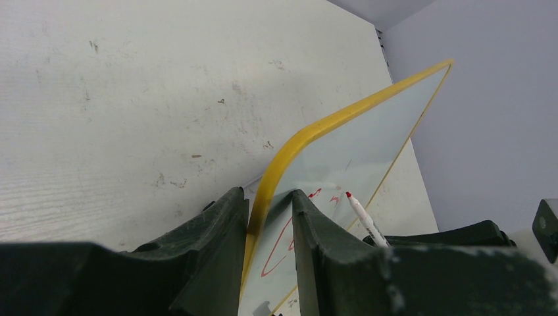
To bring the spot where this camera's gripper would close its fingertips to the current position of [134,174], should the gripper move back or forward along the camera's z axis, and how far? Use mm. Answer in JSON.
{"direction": "forward", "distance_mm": 140}

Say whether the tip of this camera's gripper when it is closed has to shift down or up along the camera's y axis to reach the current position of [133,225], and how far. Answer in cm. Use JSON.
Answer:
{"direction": "down", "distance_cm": 4.6}

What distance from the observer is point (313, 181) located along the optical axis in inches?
6.36

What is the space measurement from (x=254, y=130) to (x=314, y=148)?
0.963 ft

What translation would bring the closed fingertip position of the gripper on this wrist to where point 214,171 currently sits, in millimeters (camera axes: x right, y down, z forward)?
(-74, -5, 206)

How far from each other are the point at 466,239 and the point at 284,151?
244mm

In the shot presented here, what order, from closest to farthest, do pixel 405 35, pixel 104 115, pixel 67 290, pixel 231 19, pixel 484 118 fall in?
1. pixel 67 290
2. pixel 104 115
3. pixel 231 19
4. pixel 484 118
5. pixel 405 35

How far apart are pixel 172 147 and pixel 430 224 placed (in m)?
0.739

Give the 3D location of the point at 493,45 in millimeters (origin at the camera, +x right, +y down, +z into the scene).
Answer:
(582, -314, 759)

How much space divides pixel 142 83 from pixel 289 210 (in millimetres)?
255

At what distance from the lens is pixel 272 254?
178mm

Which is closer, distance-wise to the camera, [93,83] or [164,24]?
[93,83]

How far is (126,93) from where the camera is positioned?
30.5cm

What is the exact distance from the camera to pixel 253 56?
0.460m

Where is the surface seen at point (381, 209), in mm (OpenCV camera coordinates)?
(227, 105, 621)

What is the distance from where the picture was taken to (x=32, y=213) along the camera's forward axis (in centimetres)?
22.8

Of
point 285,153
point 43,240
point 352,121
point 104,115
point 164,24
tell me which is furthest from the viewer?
point 164,24

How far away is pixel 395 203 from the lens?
0.680m

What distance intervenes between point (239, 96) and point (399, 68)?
722 millimetres

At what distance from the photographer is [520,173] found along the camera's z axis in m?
0.742

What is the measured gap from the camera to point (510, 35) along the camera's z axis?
73.3cm

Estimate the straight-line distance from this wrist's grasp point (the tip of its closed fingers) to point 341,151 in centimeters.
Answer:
5.5

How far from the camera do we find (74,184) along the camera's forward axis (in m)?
0.252

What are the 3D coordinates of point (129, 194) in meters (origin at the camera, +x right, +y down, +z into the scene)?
(-0.147, 0.033, 0.281)

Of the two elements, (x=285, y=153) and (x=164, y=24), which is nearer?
(x=285, y=153)

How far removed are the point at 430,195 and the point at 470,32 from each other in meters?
0.487
